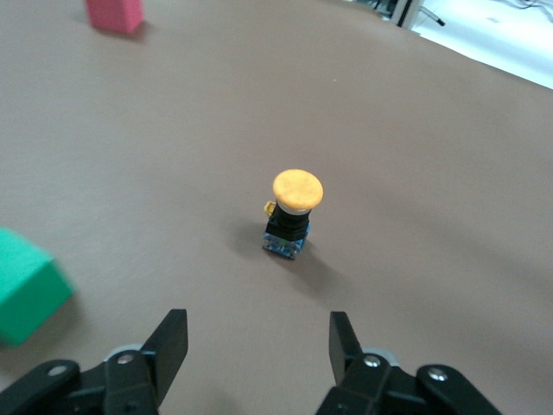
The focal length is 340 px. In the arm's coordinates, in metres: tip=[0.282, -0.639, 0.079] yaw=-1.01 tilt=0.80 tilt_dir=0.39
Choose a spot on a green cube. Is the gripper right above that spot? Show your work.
Green cube: at (35, 289)
Where the gripper would land: (244, 382)
Error right in the image ≈ -0.138 m
Error up in the image ≈ 0.041 m
Image right, in the arm's axes = (cos(yaw), sin(yaw)) = (cos(-1.01), sin(-1.01)) = (0.532, -0.847)
Image up, in the arm's axes = (-sin(yaw), cos(yaw)) = (0.847, 0.532)
Move = error right * image right + error up * image up = -0.138 * (0.532, -0.847) + 0.041 * (0.847, 0.532) = (-0.039, 0.139) m
Target = tip + move = (0.282, -0.639) + (-0.039, 0.139) = (0.243, -0.500) m
Distance to move = sqrt((-0.039)^2 + 0.139^2) = 0.144 m
Lined up (within 0.02 m)? 0.144 >= 0.02, so no
